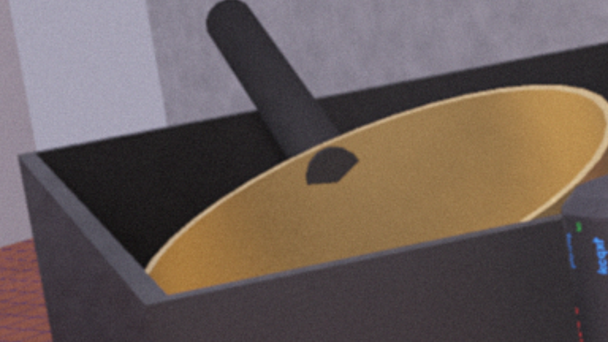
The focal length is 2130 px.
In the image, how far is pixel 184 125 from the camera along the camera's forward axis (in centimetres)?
97.6

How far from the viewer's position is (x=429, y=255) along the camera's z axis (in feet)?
1.957

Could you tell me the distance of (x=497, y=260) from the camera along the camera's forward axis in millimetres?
601

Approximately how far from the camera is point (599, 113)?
709 millimetres

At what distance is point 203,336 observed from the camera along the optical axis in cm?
58.5

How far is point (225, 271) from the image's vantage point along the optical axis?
2.518 feet

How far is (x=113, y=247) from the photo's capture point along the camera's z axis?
2.230 feet

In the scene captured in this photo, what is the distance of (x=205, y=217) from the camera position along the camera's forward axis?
30.04 inches

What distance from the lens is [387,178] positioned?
78.8cm
